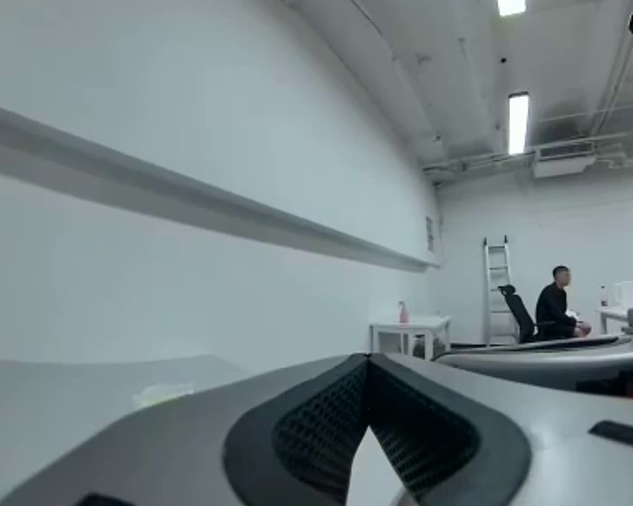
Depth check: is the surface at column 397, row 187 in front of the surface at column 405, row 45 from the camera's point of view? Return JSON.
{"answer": false}
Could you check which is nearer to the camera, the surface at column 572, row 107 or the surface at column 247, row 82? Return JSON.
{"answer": "surface at column 247, row 82"}
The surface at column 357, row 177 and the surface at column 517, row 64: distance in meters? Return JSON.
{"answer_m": 2.28}
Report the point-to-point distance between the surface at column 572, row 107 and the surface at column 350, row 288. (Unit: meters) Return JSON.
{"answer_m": 3.83}
